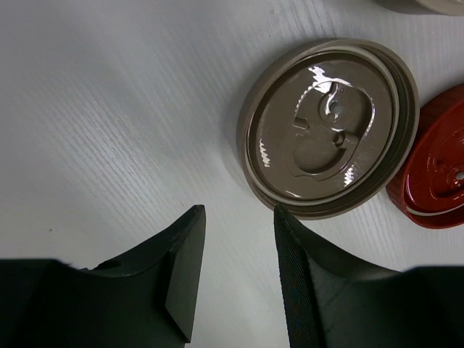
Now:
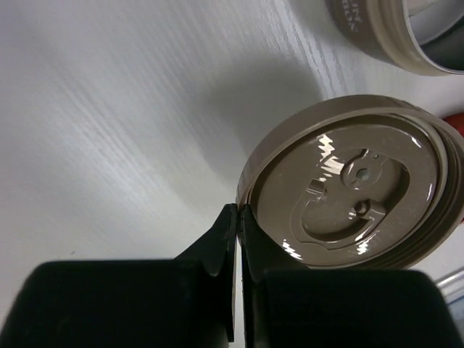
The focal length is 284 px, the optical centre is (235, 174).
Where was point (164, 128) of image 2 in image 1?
[149, 84]
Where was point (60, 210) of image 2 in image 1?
[31, 178]
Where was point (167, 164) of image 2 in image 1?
[152, 128]
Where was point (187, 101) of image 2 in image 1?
[174, 52]
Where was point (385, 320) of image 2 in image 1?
on the gripper
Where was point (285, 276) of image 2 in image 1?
on the gripper
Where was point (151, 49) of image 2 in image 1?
out of view
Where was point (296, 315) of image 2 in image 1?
on the gripper
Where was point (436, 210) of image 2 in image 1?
moved
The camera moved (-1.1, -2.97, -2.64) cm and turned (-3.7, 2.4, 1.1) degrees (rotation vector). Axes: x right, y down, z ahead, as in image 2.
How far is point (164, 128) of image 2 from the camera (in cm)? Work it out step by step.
Match in image 1: (149, 84)
Lens distortion: small
Without the rotation = (149, 84) rotated by (3.7, -2.4, -1.1) degrees = (132, 64)
Parallax in y = 64 - 128 = -64 px
Pixels from centre = 64 - 174 = -110 px
Depth = (focal length * move down - pixels from centre * move ahead) / parallax = (284 * (-2.97) - (-110) * (-2.64)) / (-64) = (-843.48 - 290.4) / (-64) = -1133.88 / (-64) = 17.7 cm
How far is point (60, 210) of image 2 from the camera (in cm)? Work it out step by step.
Match in image 1: (31, 178)
Lens distortion: small
Without the rotation = (31, 178) rotated by (3.7, -2.4, -1.1) degrees = (12, 164)
Parallax in x = 12 - 60 = -48 px
Pixels from centre = 12 - 235 = -223 px
Depth = (focal length * move right - pixels from centre * move ahead) / parallax = (284 * (-1.1) - (-223) * (-2.64)) / (-48) = (-312.4 - 588.72) / (-48) = -901.12 / (-48) = 18.8 cm
